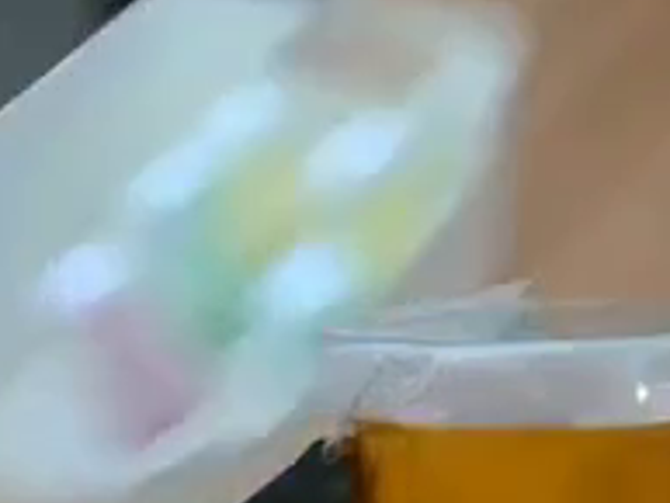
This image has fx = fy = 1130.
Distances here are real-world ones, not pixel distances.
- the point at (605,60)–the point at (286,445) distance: 26 cm
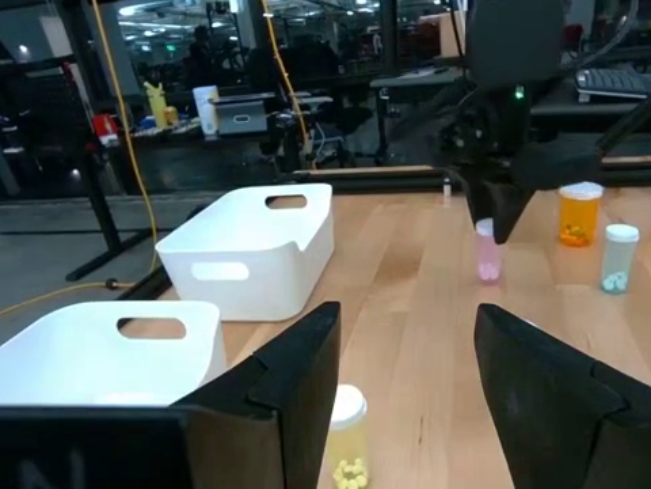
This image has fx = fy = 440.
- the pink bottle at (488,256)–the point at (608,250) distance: 11 cm
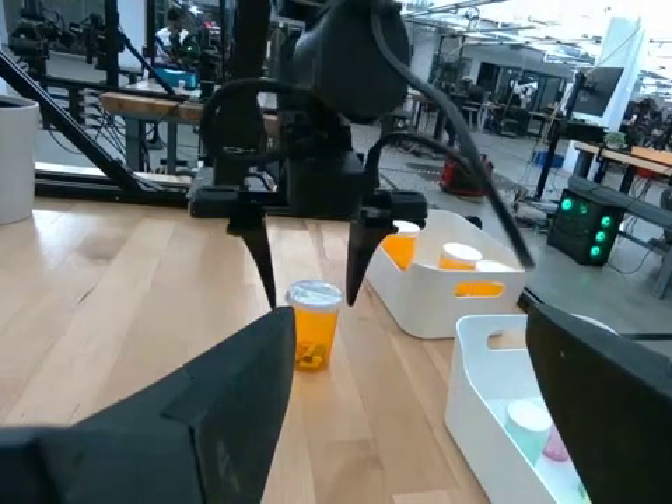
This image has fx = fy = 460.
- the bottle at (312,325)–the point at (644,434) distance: 32 cm
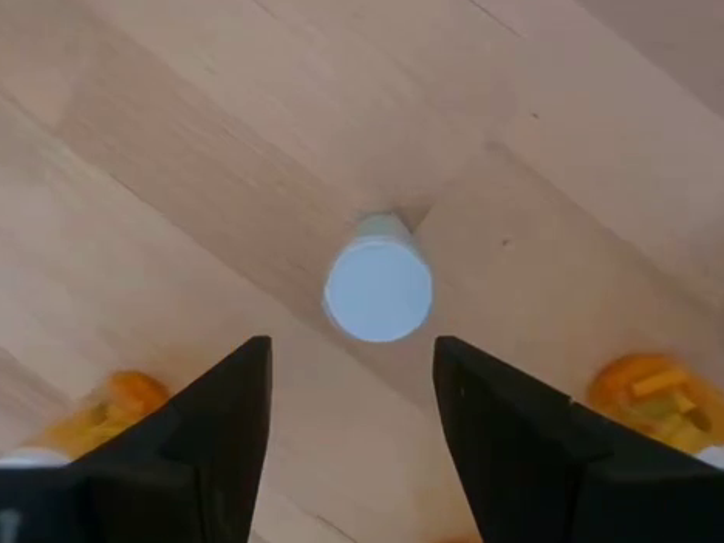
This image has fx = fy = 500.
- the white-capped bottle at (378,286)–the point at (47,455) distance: 11 cm
